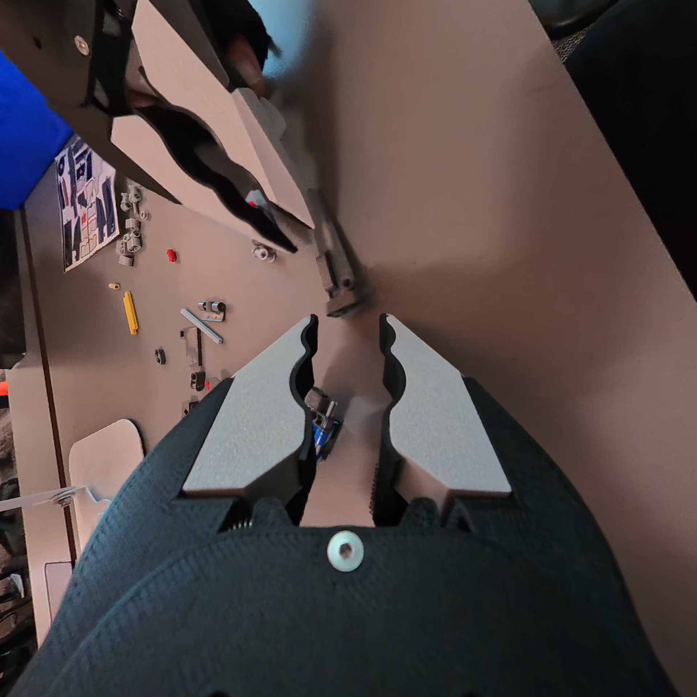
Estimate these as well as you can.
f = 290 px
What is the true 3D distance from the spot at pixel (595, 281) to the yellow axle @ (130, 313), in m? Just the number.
0.356
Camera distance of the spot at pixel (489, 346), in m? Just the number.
0.139
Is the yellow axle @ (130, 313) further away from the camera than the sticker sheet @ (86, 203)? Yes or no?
no
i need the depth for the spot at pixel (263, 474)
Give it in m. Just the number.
0.065
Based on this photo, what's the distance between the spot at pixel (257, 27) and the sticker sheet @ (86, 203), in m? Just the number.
0.307
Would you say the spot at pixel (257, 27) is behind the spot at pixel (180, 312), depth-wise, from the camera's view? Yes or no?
no
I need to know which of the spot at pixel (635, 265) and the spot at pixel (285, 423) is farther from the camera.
spot at pixel (635, 265)
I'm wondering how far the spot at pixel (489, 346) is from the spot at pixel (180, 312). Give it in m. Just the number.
0.238
